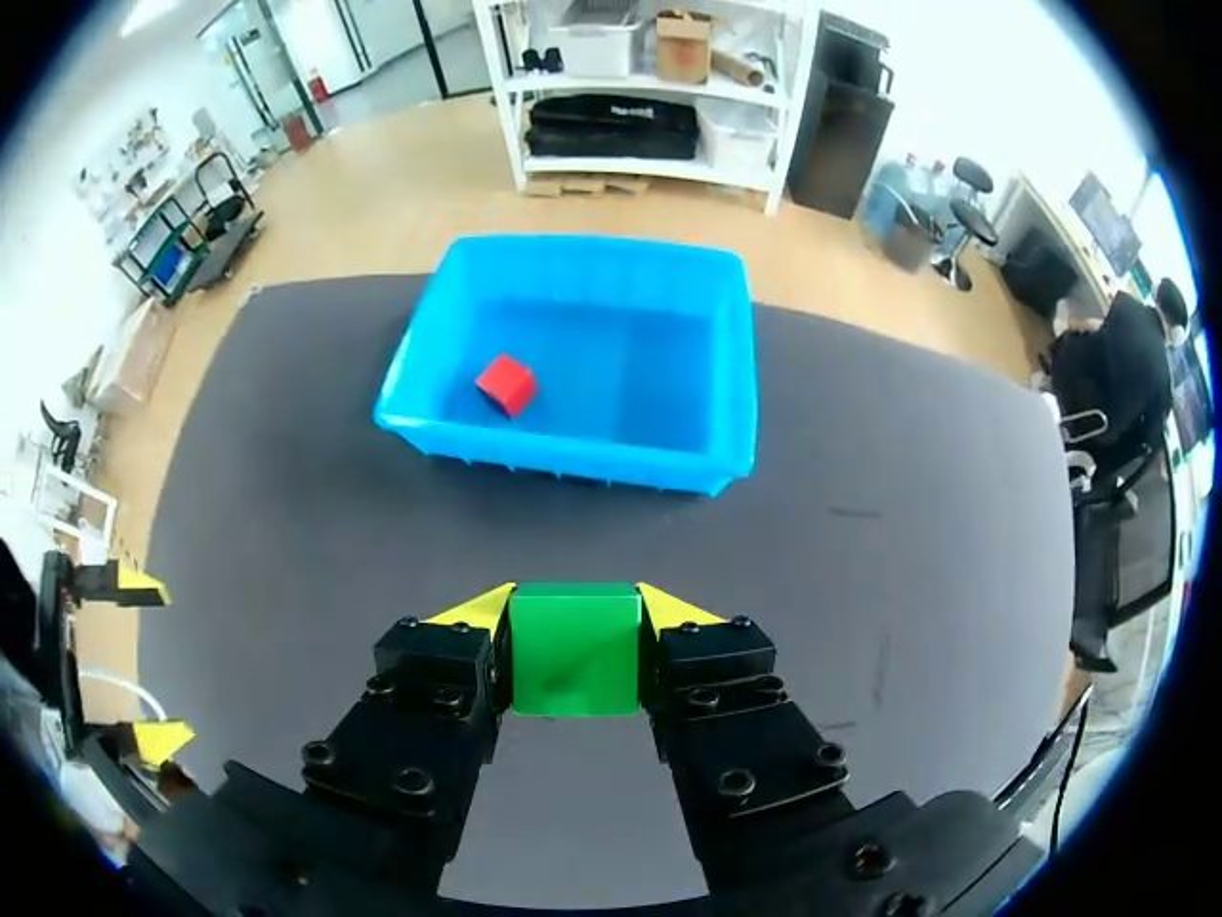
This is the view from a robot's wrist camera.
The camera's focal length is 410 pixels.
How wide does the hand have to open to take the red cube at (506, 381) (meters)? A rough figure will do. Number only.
0.04

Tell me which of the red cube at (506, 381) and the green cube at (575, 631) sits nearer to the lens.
green cube

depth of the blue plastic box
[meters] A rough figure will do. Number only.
0.32

